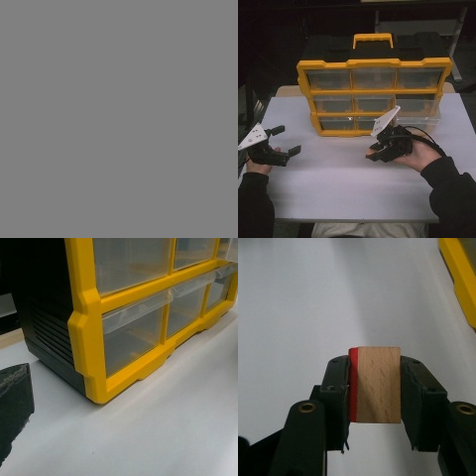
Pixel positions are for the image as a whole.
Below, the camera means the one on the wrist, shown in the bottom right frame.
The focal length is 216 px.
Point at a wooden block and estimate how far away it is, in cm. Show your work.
Location: (379, 384)
Opposite edges: (374, 347), (375, 422)
Apparent span = sqrt((375 - 374)^2 + (422 - 347)^2) = 75 px
True span: about 2.8 cm
Distance = focal length * true span / apparent span = 216 * 2.8 / 75 = 8.1 cm
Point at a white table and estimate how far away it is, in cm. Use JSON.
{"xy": [291, 301], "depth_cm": 25.8}
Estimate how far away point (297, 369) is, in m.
0.23
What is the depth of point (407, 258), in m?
0.28
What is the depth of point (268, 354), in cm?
23.6
